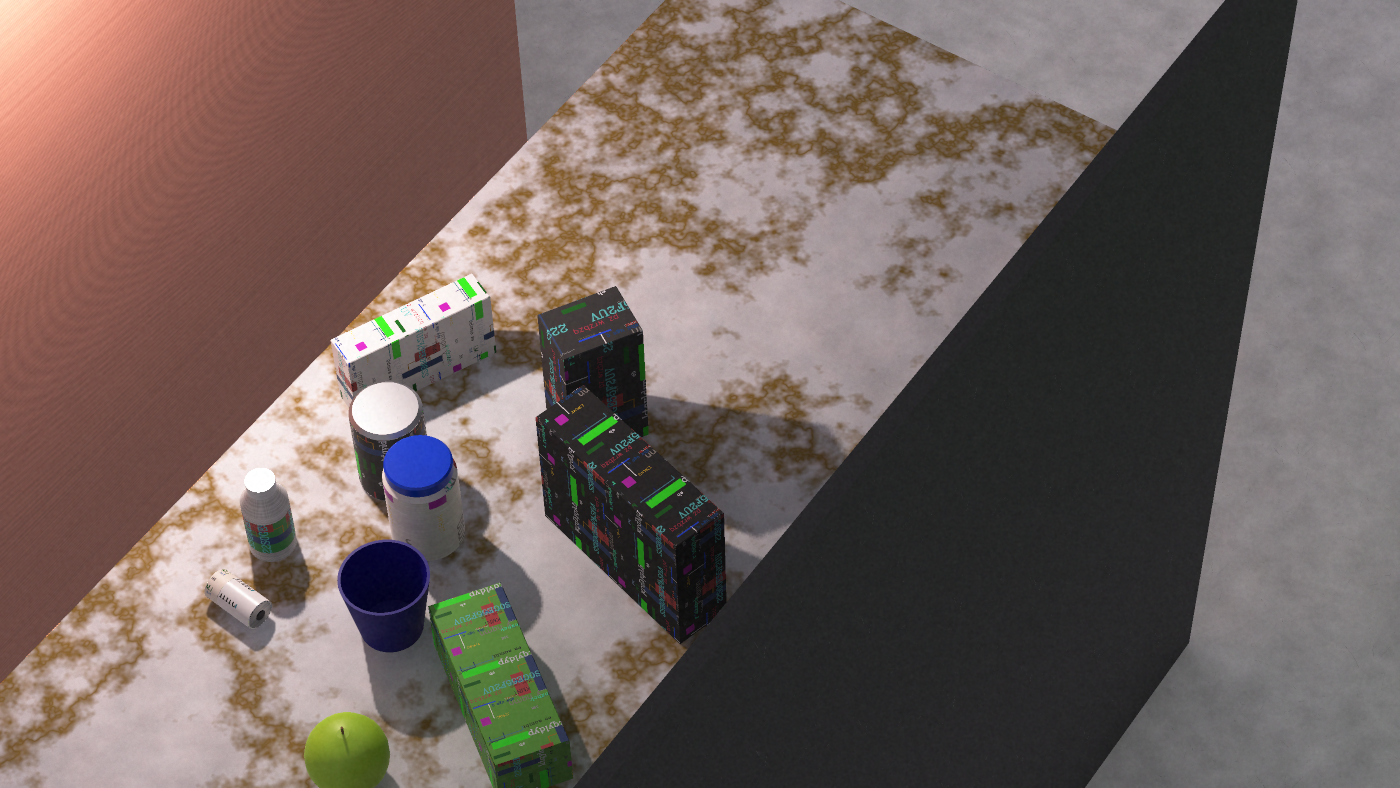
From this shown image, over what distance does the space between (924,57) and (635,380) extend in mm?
630

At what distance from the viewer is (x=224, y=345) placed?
12.897ft

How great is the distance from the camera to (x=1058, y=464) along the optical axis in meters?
3.350

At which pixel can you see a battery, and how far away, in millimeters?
(238,598), 3209 millimeters

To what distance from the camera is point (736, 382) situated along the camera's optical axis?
11.171 ft

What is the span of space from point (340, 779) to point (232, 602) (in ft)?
0.829

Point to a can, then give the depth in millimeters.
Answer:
(382, 428), 3238 millimeters

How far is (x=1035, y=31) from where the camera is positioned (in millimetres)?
4929

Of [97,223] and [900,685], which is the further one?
[97,223]

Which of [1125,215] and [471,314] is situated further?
[471,314]

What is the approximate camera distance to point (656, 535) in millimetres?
3096

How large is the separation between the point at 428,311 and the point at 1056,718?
3.136 ft

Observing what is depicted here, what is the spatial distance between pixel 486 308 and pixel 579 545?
27.9cm

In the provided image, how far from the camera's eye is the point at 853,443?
3352mm

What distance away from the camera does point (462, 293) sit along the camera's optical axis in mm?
3367

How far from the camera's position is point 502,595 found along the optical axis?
316.1 centimetres

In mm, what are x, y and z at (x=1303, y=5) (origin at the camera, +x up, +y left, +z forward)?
(587, -911, 4950)

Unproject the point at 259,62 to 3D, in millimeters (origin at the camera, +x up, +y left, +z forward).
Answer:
(376, 499, 3715)

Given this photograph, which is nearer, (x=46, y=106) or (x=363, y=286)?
(x=46, y=106)
